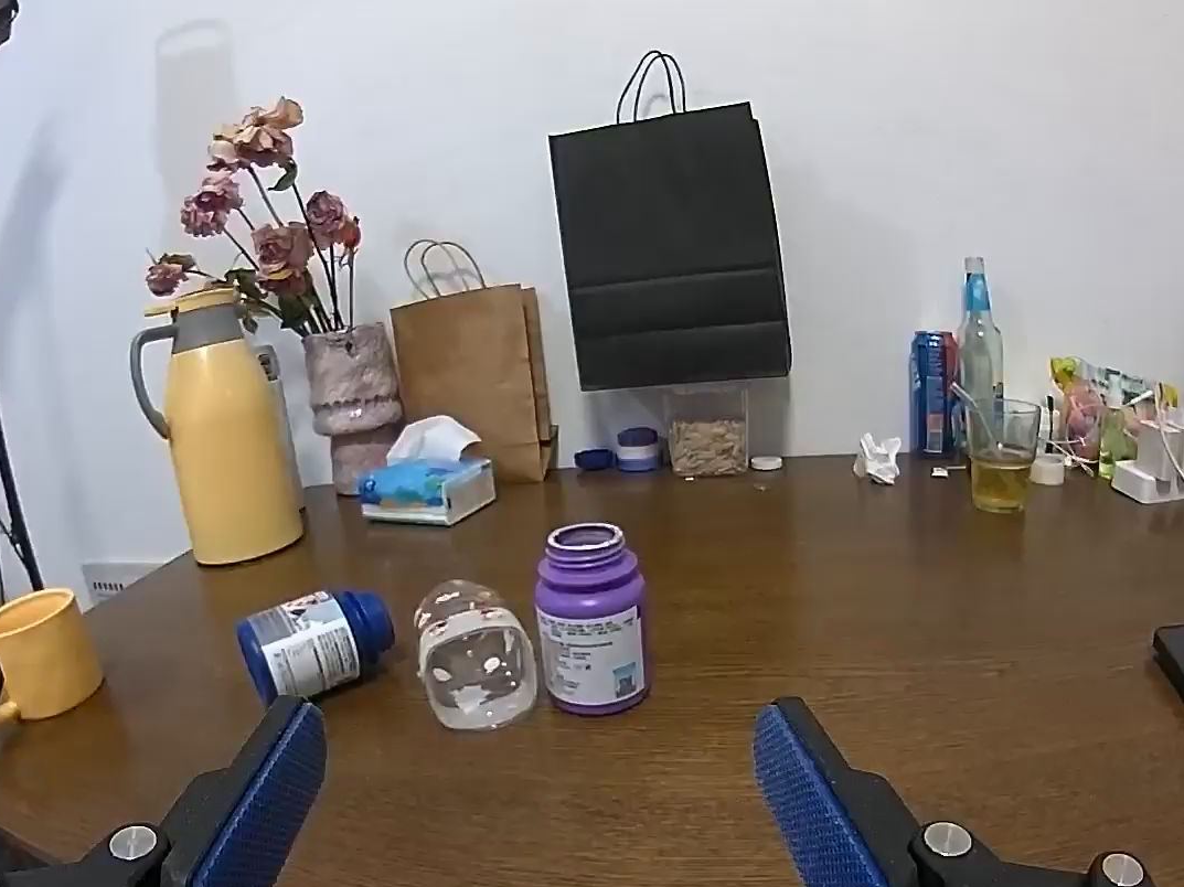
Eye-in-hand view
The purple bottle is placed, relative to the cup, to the left in this shot.
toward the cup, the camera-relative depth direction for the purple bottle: farther
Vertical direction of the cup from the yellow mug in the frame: up
